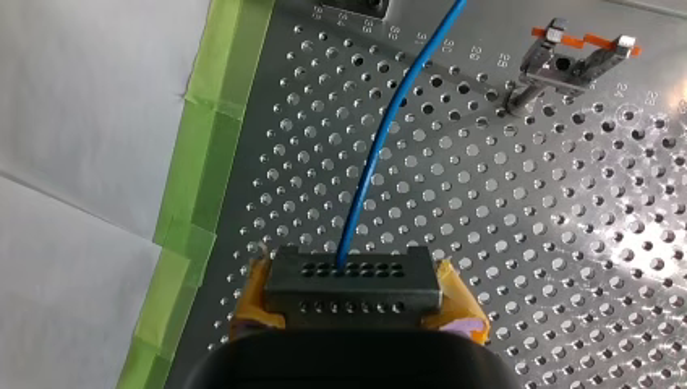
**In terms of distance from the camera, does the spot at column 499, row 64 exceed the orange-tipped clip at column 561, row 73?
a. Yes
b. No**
a

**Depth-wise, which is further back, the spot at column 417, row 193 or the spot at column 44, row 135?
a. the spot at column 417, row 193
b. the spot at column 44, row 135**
b

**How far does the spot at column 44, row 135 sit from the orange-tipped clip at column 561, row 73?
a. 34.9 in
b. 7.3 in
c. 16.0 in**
c

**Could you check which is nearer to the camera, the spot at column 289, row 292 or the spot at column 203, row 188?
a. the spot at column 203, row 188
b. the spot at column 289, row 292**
b

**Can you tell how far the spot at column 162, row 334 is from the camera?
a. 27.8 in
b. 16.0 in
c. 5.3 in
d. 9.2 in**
b

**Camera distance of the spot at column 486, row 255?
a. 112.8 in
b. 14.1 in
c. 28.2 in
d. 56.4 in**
b

